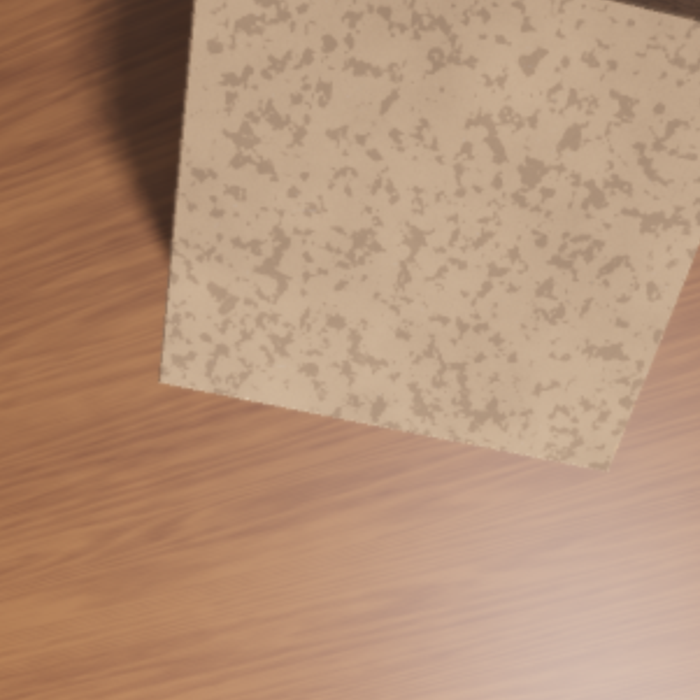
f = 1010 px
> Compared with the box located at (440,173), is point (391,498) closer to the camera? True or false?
false
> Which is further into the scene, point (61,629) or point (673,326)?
point (61,629)
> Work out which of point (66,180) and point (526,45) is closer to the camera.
point (526,45)
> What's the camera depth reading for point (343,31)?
about 26.7 cm
